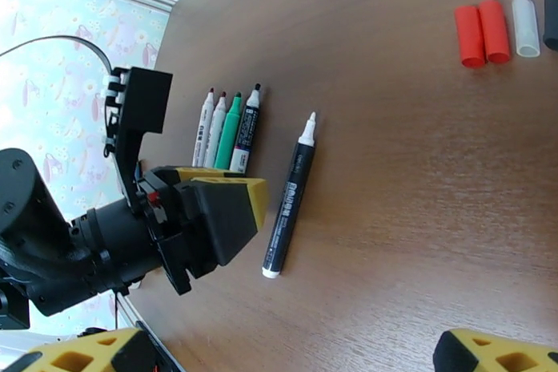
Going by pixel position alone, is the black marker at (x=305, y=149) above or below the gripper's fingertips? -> above
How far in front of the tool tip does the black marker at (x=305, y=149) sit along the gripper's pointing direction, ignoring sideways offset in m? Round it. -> 0.19 m
